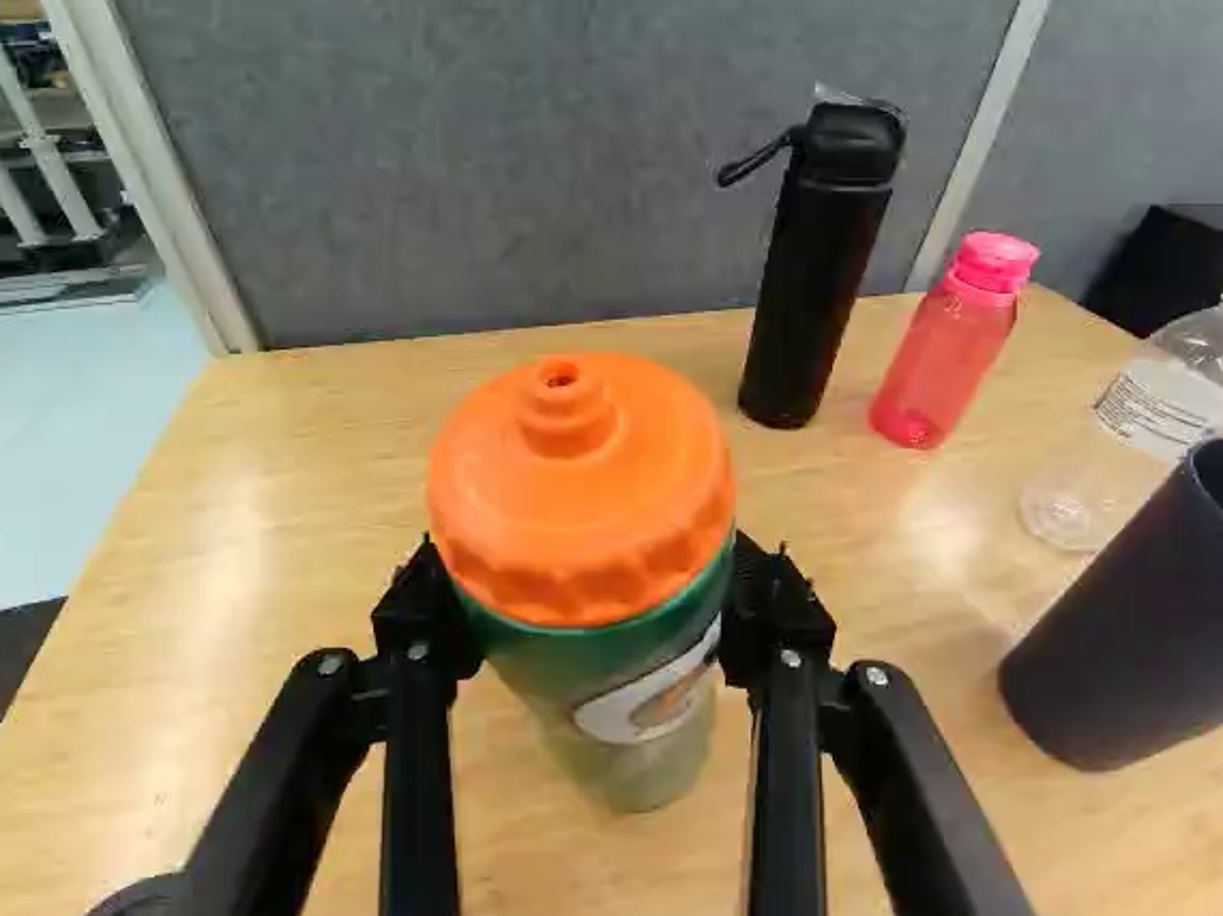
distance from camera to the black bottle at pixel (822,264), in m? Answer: ~0.372m.
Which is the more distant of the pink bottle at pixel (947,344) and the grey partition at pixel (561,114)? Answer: The grey partition.
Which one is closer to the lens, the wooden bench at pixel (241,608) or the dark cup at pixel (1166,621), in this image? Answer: The dark cup.
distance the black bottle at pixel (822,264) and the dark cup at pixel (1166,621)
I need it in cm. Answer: ~27.2cm.
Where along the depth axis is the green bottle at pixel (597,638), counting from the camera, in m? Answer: ~0.096m.
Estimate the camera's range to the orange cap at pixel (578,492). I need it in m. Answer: ~0.092m.
